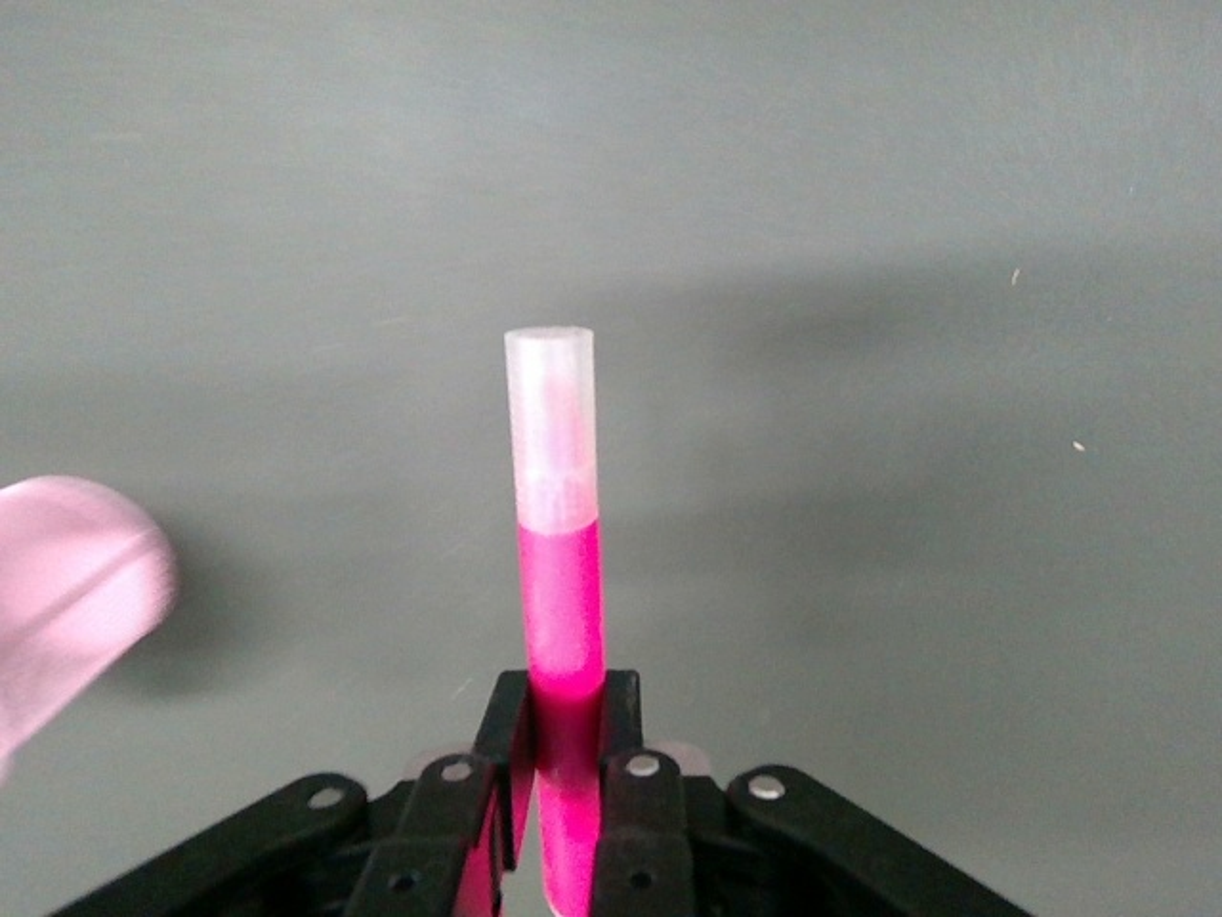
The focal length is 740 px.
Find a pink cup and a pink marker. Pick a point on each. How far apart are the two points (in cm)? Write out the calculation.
Pink cup: at (67, 593), depth ≈ 27.3 cm
Pink marker: at (562, 593), depth ≈ 13.5 cm
Difference in the image plane ≈ 19.6 cm
Depth difference = 27.3 - 13.5 = 13.8 cm
Distance = √(difference in the image plane² + depth difference²) = √(19.6² + 13.8²) = 24.0 cm
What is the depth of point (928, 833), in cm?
35.1
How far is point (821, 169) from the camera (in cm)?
25.0
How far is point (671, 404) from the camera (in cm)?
28.0
